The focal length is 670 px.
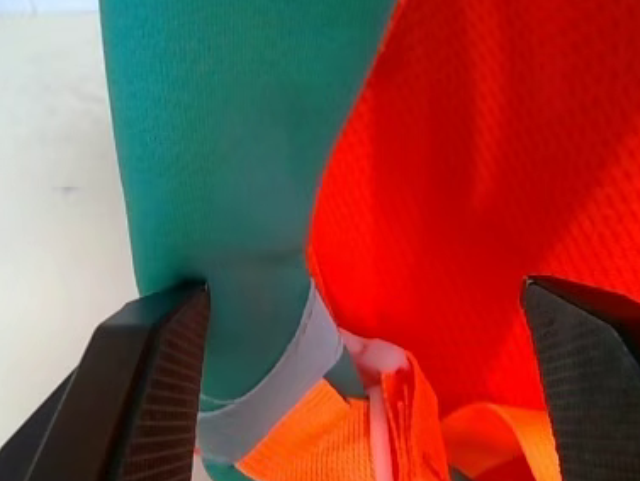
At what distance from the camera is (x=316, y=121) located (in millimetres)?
90

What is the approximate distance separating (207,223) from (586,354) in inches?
2.08

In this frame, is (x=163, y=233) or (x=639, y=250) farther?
(x=639, y=250)

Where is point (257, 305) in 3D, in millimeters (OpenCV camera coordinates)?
(-10, 10, 108)

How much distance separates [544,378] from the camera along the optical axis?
100 mm

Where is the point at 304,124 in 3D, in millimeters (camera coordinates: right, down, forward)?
(-2, -15, 90)

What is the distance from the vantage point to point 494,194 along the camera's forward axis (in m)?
0.165

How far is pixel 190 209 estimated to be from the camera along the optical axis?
9.2cm

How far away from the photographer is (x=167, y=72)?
8.0 centimetres

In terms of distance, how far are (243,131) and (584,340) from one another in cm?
5.1

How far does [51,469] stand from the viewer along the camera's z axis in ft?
0.204

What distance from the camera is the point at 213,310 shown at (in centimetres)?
10.3

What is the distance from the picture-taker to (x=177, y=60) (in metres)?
0.079

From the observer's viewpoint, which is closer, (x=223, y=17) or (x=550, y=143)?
(x=223, y=17)

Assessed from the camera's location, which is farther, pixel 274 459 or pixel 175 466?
pixel 274 459

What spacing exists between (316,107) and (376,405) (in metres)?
0.078

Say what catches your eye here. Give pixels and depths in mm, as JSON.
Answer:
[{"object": "teal strap", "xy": [240, 114], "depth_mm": 84}]

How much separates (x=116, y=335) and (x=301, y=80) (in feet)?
0.126
